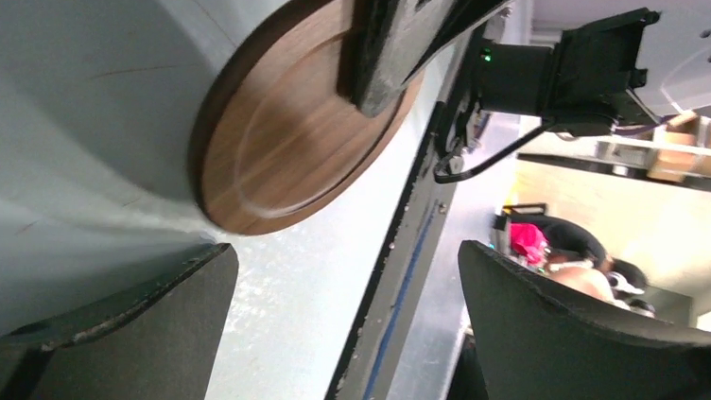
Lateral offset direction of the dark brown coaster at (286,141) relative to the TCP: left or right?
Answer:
left
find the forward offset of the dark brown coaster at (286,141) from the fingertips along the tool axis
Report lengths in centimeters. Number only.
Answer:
0.6
